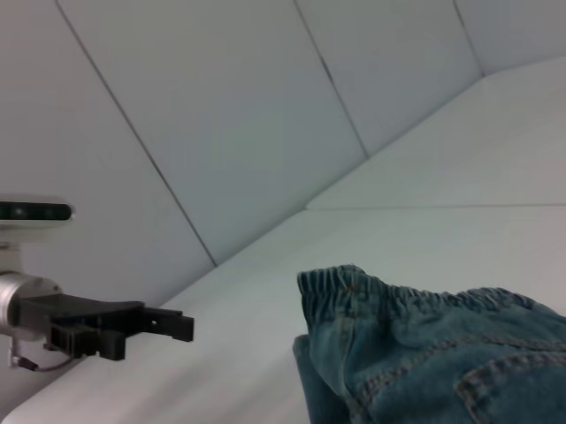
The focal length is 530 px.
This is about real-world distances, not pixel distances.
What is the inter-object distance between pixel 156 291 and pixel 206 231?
5.14 inches

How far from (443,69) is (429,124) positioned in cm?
14.4

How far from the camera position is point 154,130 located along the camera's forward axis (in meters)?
0.89

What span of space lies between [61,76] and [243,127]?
30.5 cm

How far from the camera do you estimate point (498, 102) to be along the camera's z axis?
101.8 centimetres

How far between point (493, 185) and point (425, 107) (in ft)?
1.73

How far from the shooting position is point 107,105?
0.85 m

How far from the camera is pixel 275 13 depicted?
38.50 inches

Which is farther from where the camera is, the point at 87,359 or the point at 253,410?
the point at 87,359

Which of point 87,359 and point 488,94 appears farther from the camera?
point 488,94

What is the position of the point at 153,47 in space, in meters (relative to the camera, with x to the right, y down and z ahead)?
(-0.220, -0.270, 0.877)

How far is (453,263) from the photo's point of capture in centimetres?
54.4

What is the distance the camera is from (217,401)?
52.5 centimetres

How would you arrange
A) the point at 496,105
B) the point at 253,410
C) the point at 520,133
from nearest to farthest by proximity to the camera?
1. the point at 253,410
2. the point at 520,133
3. the point at 496,105

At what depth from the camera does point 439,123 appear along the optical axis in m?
1.09

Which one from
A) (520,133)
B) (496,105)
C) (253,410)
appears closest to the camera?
(253,410)

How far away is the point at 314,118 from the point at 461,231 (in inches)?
19.67

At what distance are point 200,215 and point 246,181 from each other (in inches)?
4.19

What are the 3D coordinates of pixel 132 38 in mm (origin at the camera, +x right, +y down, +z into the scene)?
(-249, -279, 860)

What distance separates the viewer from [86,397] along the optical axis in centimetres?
69.5

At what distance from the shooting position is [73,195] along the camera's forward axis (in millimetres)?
833

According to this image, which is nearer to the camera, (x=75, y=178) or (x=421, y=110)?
(x=75, y=178)

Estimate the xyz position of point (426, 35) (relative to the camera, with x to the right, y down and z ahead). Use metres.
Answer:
(0.294, -0.378, 1.149)
